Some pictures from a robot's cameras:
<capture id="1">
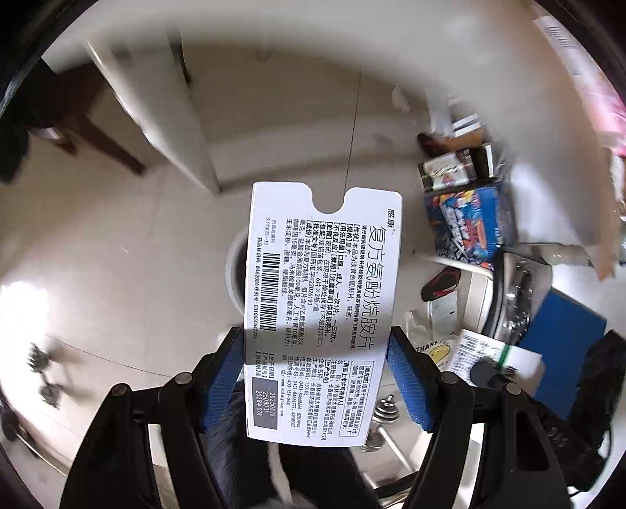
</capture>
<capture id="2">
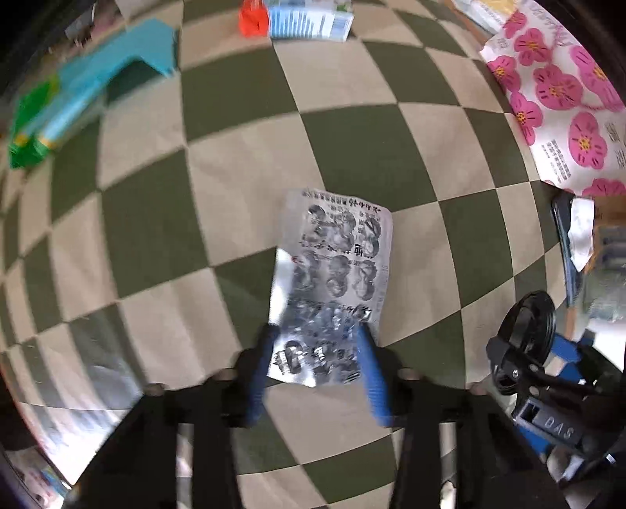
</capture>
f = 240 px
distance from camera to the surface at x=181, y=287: 14 cm
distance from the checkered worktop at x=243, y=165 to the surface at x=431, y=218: 14 cm
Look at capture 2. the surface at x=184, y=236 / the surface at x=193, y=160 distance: 5 cm
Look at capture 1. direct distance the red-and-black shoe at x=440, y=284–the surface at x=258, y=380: 92 cm
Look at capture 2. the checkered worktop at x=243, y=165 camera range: 14 cm
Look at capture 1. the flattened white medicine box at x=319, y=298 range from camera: 11 cm
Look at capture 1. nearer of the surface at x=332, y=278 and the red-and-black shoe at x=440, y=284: The surface at x=332, y=278
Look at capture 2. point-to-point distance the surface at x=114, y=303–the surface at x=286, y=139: 18 cm
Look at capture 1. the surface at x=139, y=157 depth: 57 cm
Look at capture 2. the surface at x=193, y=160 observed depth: 14 cm
